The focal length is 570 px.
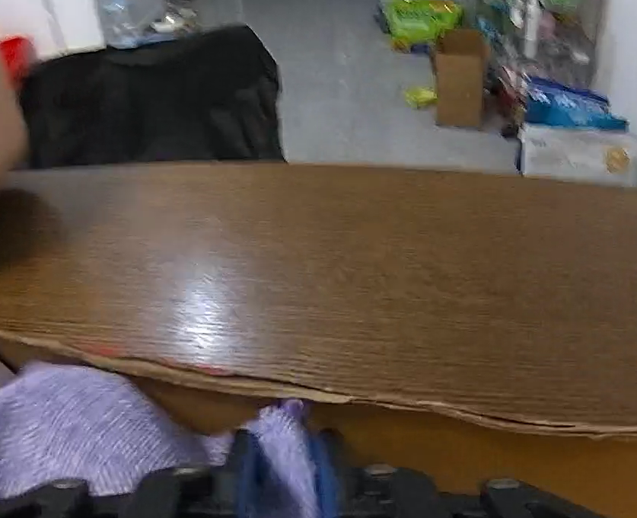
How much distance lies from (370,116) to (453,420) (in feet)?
6.344

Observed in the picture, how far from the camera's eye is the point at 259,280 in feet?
0.993

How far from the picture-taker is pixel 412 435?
0.169 meters

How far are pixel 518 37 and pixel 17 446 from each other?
189.4cm

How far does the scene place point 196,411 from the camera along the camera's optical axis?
18.8cm

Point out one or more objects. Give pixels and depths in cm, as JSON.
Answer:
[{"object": "purple cloth", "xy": [55, 431], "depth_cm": 14.0}, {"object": "box", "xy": [512, 431], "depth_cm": 15.3}]

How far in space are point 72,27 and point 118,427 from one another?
105.15 inches

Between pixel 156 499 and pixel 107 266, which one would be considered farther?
pixel 107 266

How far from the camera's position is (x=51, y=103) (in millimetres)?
926

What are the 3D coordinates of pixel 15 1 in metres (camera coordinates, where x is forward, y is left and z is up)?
(2.204, 1.397, 1.254)

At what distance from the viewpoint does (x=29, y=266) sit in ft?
1.072

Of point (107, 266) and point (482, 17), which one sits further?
point (482, 17)

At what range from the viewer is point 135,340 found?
0.275 meters

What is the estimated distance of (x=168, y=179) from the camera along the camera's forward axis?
1.263ft

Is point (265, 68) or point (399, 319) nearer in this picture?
point (399, 319)

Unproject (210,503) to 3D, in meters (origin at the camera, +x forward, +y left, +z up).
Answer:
(0.089, 0.018, -0.042)

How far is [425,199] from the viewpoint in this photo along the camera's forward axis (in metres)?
0.347
